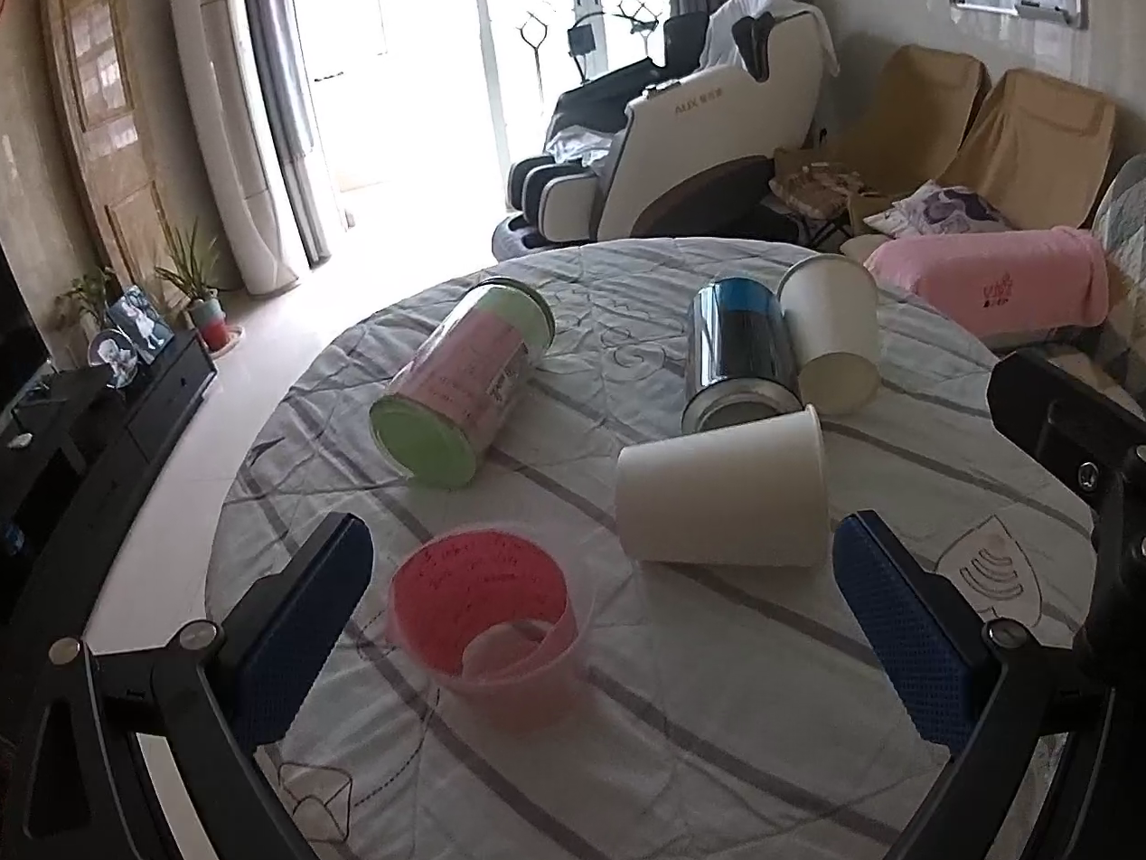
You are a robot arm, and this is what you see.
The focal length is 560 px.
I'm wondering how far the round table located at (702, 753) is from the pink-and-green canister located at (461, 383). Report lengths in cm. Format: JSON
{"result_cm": 21.3}
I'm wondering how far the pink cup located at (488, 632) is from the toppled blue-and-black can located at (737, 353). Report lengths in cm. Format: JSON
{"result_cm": 18.5}
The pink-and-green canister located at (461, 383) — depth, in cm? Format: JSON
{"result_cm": 29.0}
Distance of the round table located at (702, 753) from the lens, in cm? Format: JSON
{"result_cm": 16.6}
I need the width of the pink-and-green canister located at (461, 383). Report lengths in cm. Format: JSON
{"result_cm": 6.3}
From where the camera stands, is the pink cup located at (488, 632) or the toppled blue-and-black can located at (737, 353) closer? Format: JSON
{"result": "pink cup"}
